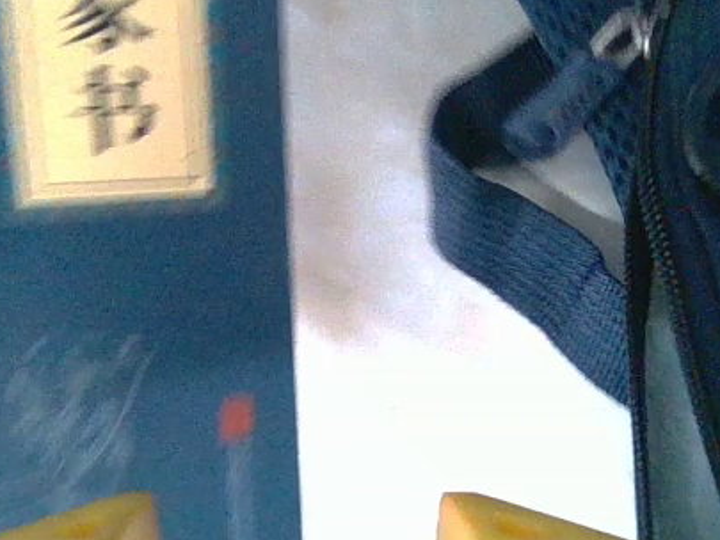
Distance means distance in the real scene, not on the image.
dist the spot at (251, 139) to the spot at (573, 127): 0.07m
the spot at (251, 139) depth from viewpoint: 0.12m
depth reading for the spot at (573, 127): 0.15m
the spot at (390, 158) camera depth: 0.19m
